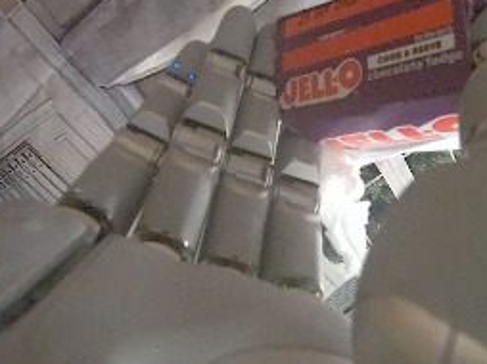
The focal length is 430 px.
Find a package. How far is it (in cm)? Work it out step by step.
Pixel: (372, 50)
Opposite edges: (281, 110), (467, 43)
Size in the image = √((467 - 281)² + (110 - 43)²) = 198 px
Real size ≈ 5.2 cm
Depth = focal length · real size / size in the image = 430 · 5.2 / 198 = 11.3 cm
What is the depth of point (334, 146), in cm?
13.4
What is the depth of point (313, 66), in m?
0.127
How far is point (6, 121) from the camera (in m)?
0.556
